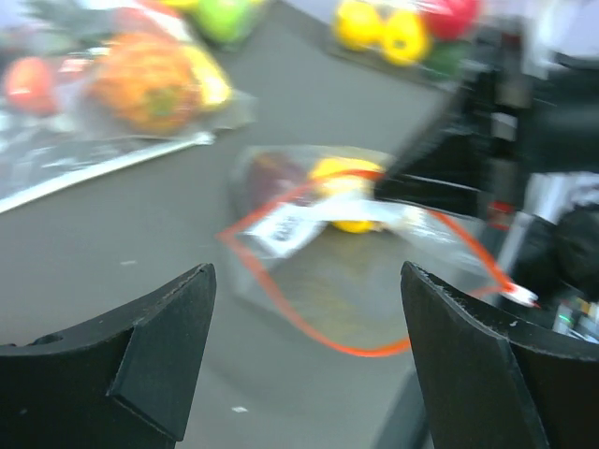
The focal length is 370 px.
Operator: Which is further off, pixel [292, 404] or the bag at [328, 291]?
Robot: The bag at [328, 291]
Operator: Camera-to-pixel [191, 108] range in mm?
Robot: 406 mm
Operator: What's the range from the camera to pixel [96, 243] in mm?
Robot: 385 mm
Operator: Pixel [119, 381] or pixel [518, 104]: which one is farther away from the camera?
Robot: Pixel [518, 104]
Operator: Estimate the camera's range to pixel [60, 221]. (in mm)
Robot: 390 mm
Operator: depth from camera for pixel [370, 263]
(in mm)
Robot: 423 mm
